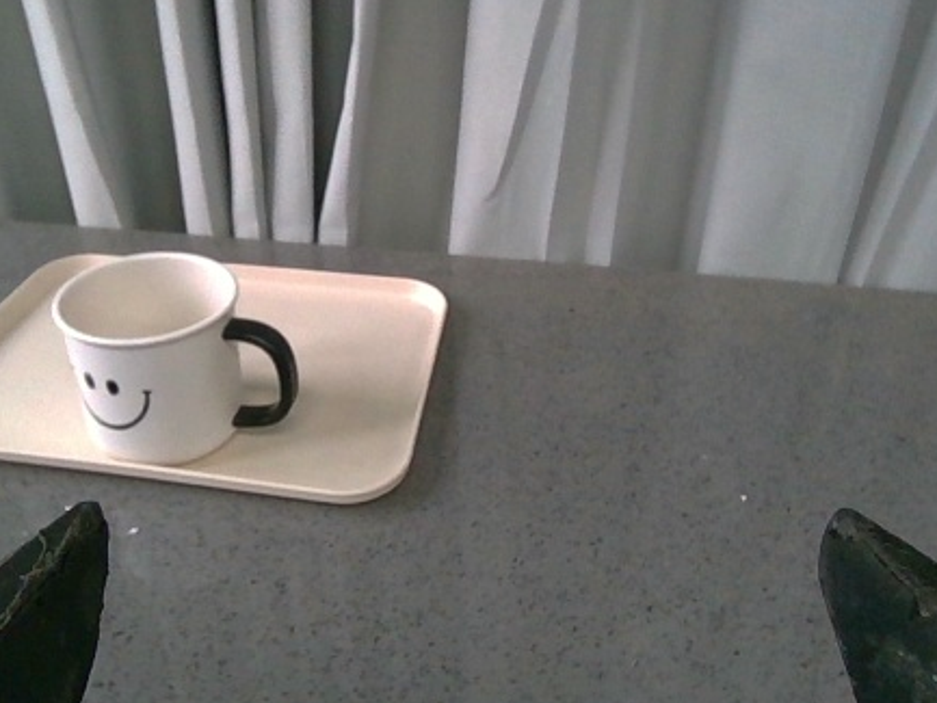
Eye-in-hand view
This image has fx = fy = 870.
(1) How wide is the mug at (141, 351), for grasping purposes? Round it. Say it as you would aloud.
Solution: ten centimetres
